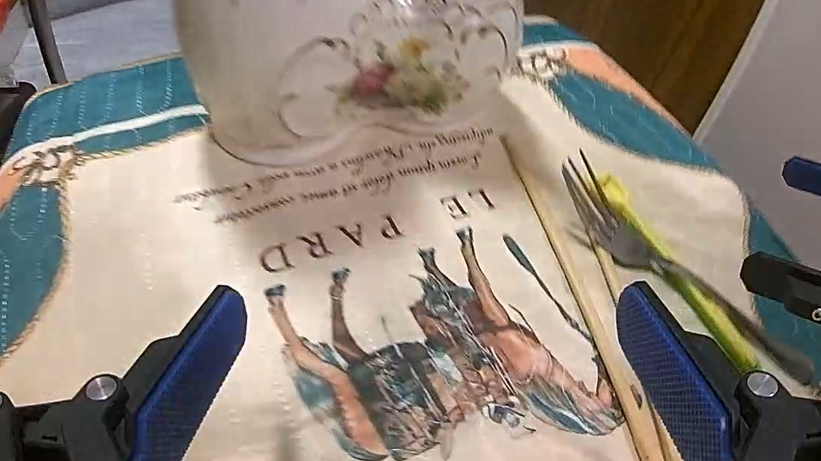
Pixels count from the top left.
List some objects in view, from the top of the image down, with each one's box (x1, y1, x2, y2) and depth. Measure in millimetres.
fork: [563, 153, 816, 385]; 208 mm
yellow green plastic utensil: [599, 173, 760, 374]; 174 mm

